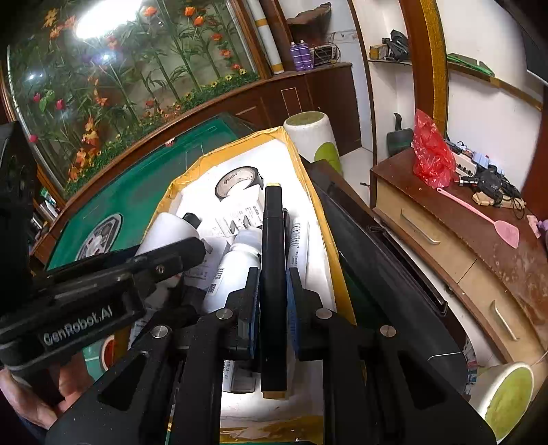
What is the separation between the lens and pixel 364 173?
4.428 feet

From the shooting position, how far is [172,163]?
469 millimetres

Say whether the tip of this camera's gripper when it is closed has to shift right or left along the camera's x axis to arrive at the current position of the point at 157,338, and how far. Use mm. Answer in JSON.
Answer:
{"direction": "left", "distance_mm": 42}

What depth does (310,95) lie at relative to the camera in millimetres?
1175

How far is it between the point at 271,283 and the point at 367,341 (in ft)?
0.20

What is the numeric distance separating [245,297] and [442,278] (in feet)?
3.03

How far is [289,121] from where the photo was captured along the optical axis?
1125mm

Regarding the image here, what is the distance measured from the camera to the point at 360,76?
1.10m

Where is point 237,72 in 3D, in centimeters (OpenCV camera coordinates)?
(-22.2, -98.7, 111.0)

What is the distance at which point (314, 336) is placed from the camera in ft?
0.23

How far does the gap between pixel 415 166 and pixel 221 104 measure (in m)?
1.14

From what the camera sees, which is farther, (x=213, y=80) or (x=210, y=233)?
(x=213, y=80)

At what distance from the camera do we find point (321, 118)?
1034 mm

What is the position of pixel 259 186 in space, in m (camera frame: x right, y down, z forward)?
(-0.013, -0.039, 0.215)

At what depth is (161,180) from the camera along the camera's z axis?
41.6cm

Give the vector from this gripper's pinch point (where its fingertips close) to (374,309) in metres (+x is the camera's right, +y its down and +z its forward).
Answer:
(0.072, 0.025, 0.000)

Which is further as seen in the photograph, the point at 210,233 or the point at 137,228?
the point at 137,228

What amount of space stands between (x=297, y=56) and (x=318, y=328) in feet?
4.87

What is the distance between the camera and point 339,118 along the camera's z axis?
4.408 ft

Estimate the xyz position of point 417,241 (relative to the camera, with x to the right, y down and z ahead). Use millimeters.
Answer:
(634, 77, 755)

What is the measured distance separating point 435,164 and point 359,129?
0.99m

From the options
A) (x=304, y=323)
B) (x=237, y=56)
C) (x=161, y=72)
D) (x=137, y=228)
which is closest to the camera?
(x=304, y=323)

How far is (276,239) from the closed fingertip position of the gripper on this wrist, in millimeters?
27

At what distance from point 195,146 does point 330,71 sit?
1.16 metres

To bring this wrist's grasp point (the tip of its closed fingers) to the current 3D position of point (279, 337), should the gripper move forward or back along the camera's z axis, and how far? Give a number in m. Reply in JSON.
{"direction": "back", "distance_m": 0.033}

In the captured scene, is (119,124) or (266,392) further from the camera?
(119,124)

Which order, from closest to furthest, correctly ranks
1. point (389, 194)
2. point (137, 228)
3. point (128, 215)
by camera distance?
point (137, 228) < point (128, 215) < point (389, 194)
